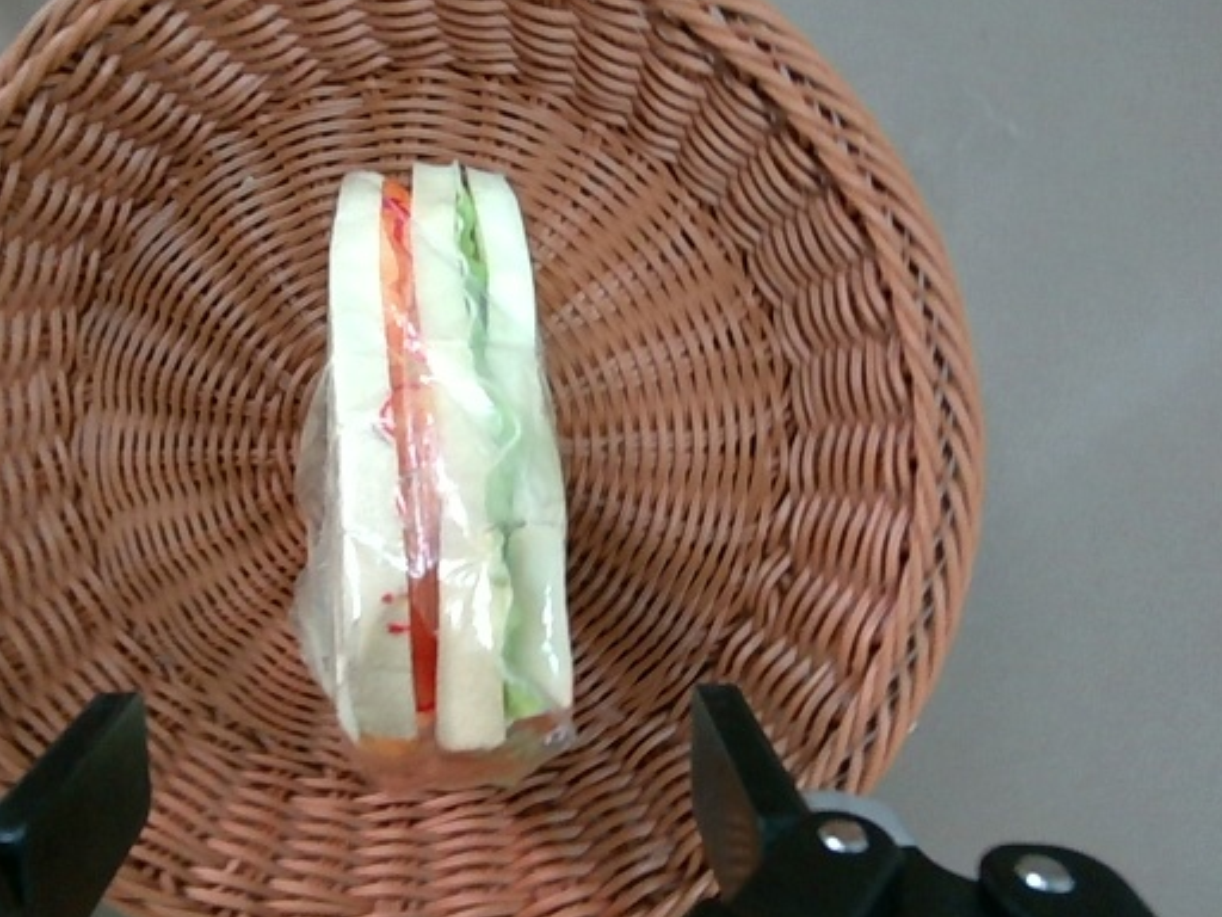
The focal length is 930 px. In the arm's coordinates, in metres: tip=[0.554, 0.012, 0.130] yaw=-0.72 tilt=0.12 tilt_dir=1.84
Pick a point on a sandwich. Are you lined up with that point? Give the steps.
Sandwich: at (433, 469)
Going straight down, the gripper lands at: (422, 636)
Offset right in the picture ≈ 0.000 m
Offset up in the picture ≈ 0.028 m
Picture right, in the arm's axes = (cos(yaw), sin(yaw)) = (cos(-0.72), sin(-0.72)) = (0.752, -0.659)
Picture up, in the arm's axes = (-sin(yaw), cos(yaw)) = (0.659, 0.752)
Move = offset right · picture right + offset up · picture up = 0.000 · (0.752, -0.659) + 0.028 · (0.659, 0.752) = (0.018, 0.021) m
Target = tip + move = (0.554, 0.012) + (0.018, 0.021) = (0.572, 0.033) m
Distance to move = √(0.018² + 0.021²) = 0.028 m
Lined up (within 0.02 m)? 0.028 ≥ 0.02, so no
